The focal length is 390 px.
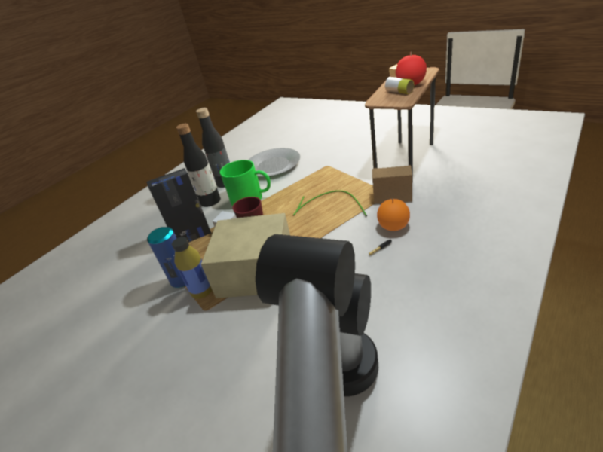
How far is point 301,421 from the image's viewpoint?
31.4cm

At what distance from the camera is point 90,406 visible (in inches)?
25.99

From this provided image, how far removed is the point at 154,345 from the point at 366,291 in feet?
1.458

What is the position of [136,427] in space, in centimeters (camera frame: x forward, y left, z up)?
(61.6, 25.9, -31.6)

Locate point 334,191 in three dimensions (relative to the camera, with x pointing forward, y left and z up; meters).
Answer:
(1.046, -0.087, 0.091)

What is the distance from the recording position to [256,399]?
617 mm

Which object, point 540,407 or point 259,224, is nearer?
point 259,224

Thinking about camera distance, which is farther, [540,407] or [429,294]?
[540,407]

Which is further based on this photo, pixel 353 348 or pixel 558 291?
pixel 558 291

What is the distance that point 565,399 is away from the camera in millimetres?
1420

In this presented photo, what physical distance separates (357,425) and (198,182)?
73.3 centimetres

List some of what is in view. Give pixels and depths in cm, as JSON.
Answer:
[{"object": "bottle", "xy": [212, 146], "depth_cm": 109.8}, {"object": "mug", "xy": [243, 181], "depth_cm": 101.7}, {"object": "battery", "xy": [399, 85], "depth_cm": 92.9}]

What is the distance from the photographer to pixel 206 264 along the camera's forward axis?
74.9 cm

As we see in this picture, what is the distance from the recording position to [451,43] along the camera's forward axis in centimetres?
241.5

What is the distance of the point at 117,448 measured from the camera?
594 millimetres

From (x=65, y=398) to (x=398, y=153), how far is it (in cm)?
98.9

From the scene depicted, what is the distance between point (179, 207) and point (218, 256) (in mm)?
233

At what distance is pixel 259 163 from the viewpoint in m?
1.254
